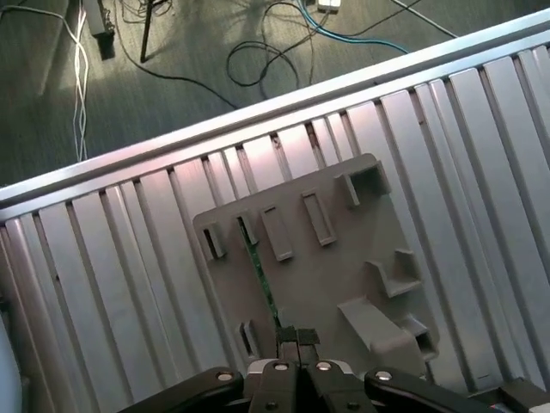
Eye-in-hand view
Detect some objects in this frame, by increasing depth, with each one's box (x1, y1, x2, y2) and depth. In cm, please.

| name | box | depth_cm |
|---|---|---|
| green circuit board | [238, 219, 281, 327] | 34.5 |
| blue cable | [297, 0, 409, 54] | 122.1 |
| white cable | [73, 5, 85, 161] | 122.9 |

